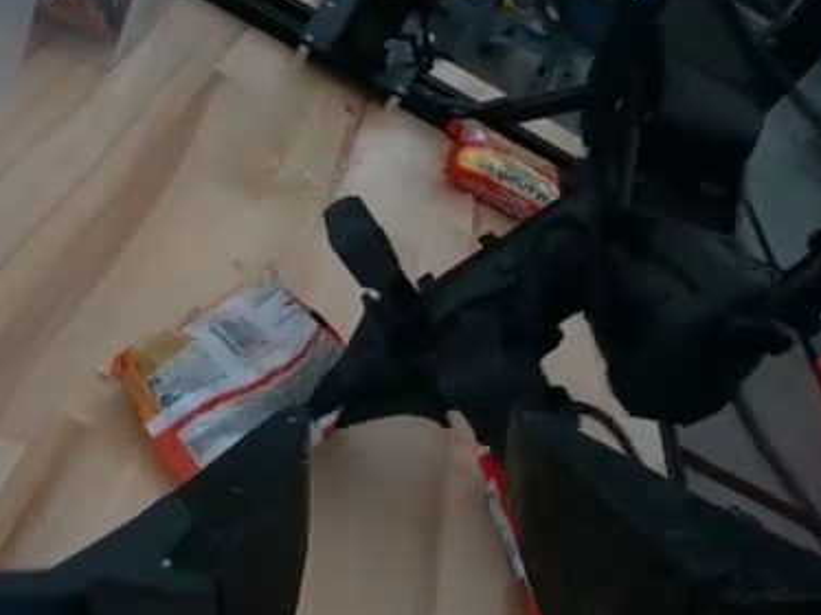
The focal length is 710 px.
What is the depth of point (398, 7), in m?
0.711
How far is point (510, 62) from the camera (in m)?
3.610
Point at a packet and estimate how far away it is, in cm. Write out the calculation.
Pixel: (222, 367)
Edge pixels: (142, 424), (313, 309)
Apparent size = √((313 - 142)² + (424 - 309)²) = 206 px
Physical size ≈ 12.1 cm
Depth = focal length × physical size / apparent size = 710 × 12.1 / 206 = 41.7 cm
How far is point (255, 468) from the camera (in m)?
0.082
